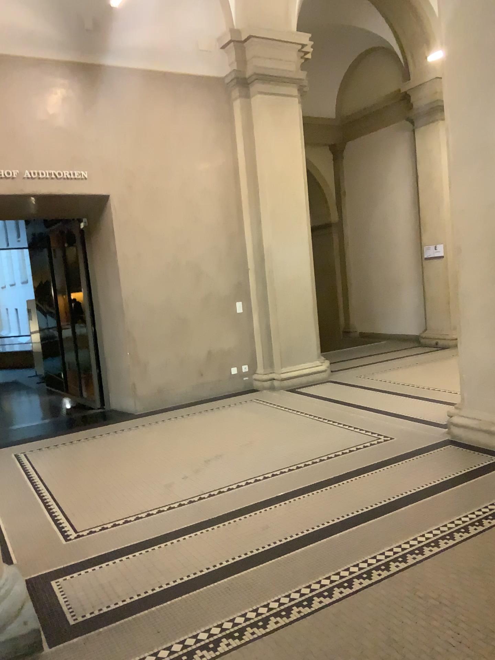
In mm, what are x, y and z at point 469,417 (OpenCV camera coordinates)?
(1857, 791, 4582)

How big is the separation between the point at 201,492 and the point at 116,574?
1.14 metres

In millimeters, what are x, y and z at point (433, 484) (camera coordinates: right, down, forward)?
(1272, 1103, 3746)

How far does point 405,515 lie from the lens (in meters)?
3.35

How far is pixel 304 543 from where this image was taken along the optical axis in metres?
3.13

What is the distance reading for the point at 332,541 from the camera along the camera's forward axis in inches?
123

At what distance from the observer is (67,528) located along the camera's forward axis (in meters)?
3.60

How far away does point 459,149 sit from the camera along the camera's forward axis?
4477 mm

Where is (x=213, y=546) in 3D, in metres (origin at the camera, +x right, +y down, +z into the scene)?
(-0.19, 1.31, 3.21)

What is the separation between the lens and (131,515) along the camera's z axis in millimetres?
3748

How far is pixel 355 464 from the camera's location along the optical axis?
14.1 ft

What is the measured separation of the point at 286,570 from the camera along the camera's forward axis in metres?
2.88

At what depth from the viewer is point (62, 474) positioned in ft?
15.3

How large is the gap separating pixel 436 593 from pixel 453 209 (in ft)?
10.4

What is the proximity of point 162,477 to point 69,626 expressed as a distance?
6.31ft

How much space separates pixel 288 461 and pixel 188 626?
7.11 ft
